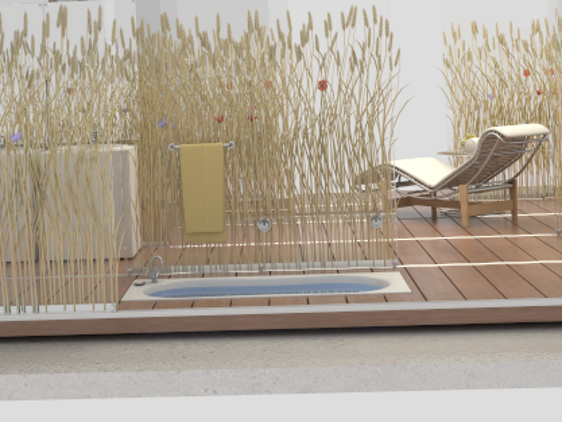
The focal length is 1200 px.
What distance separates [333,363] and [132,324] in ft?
4.14

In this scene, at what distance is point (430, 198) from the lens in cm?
1009

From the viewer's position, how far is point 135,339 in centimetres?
681

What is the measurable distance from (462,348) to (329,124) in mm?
2046

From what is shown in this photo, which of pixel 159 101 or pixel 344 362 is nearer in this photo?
pixel 344 362

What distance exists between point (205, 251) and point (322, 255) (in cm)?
77

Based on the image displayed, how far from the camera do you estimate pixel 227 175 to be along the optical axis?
789 cm

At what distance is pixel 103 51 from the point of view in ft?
21.5

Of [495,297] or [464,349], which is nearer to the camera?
[464,349]

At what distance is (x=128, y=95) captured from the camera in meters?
7.83

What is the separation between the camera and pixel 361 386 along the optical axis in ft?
20.0

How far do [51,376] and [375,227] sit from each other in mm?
2659

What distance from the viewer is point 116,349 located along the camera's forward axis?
21.5 feet

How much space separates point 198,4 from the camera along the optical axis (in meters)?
7.76

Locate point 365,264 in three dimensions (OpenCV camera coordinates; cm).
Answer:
(55, 35, 796)

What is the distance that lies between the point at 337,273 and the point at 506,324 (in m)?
1.40

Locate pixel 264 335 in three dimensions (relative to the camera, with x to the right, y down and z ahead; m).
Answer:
(-0.10, 0.69, 6.83)

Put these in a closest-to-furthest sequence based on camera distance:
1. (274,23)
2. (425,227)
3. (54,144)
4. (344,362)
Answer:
(344,362) < (54,144) < (274,23) < (425,227)

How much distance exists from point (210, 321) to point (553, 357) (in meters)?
1.85

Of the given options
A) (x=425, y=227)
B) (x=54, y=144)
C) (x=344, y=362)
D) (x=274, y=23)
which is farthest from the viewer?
(x=425, y=227)

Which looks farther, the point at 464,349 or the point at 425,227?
the point at 425,227

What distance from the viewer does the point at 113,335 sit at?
6936 millimetres

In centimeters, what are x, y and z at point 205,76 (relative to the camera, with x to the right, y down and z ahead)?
(-50, -89, 782)
